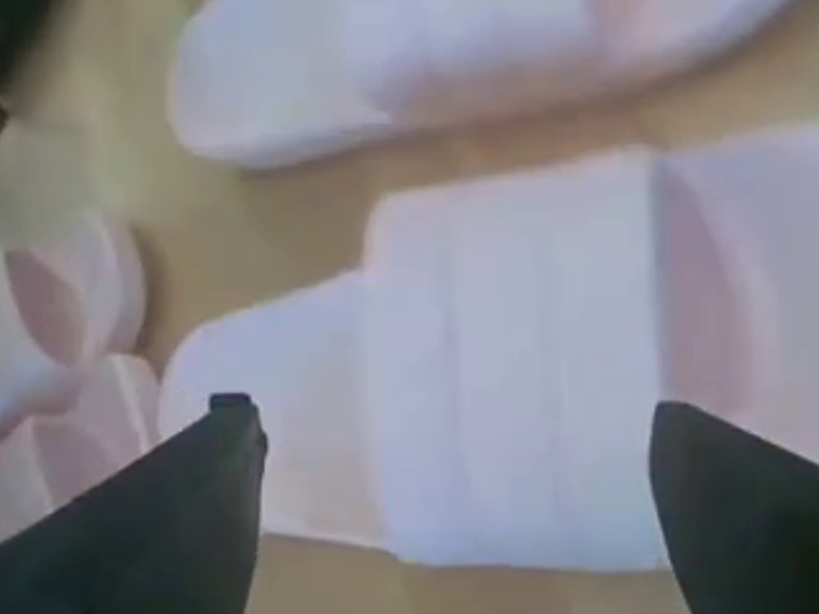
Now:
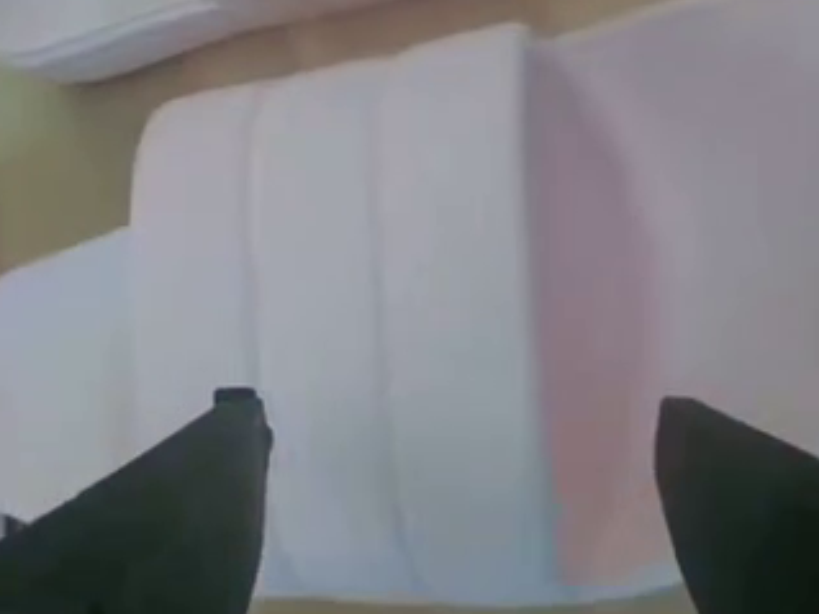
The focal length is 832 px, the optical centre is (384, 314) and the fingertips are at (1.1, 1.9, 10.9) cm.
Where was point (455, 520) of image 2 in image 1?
[601, 500]
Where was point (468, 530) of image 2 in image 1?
[610, 506]
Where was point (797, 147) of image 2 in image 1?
out of view
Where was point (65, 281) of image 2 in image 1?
[257, 331]
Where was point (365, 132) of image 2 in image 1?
[539, 224]
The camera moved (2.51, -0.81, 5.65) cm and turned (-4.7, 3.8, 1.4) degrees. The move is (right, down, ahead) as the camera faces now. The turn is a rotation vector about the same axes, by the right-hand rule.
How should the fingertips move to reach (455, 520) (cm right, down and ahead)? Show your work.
Match in image 1: (601, 500)
Lens distortion: small
Without the rotation = (601, 500) rotated by (4.7, -3.8, -1.4) degrees = (544, 423)
Shift in y = 423 - 520 = -97 px
Pixels from centre = 423 - 314 = 109 px
Depth = (focal length * move down - pixels from centre * move ahead) / shift = (832 * (-0.81) - 109 * 5.65) / (-97) = (-673.92 - 615.85) / (-97) = -1289.77 / (-97) = 13.3 cm
Right of the camera = (x - centre x) * depth / focal length = (455 - 384) * 13.3 / 832 = 1.1 cm
Down from the camera = (y - centre y) * depth / focal length = (520 - 314) * 13.3 / 832 = 3.3 cm
From the fingertips = (right, down, depth) - fingertips = (1.1, 3.3, 13.3) - (1.1, 1.9, 10.9) = (0.0, 1.4, 2.4) cm
Would closing now pinch that exact spot? no
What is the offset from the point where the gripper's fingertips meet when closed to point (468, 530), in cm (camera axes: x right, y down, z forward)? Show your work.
Match in image 1: (610, 506)
Lens distortion: small
Without the rotation = (610, 506) rotated by (4.7, -3.8, -1.4) degrees = (552, 428)
Shift in y = 428 - 530 = -102 px
Pixels from centre = 428 - 314 = 114 px
Depth = (focal length * move down - pixels from centre * move ahead) / shift = (832 * (-0.81) - 114 * 5.65) / (-102) = (-673.92 - 644.1) / (-102) = -1318.02 / (-102) = 12.9 cm
Right of the camera = (x - centre x) * depth / focal length = (468 - 384) * 12.9 / 832 = 1.3 cm
Down from the camera = (y - centre y) * depth / focal length = (530 - 314) * 12.9 / 832 = 3.3 cm
From the fingertips = (right, down, depth) - fingertips = (1.3, 3.3, 12.9) - (1.1, 1.9, 10.9) = (0.2, 1.4, 2.0) cm
Would closing now pinch that exact spot? no
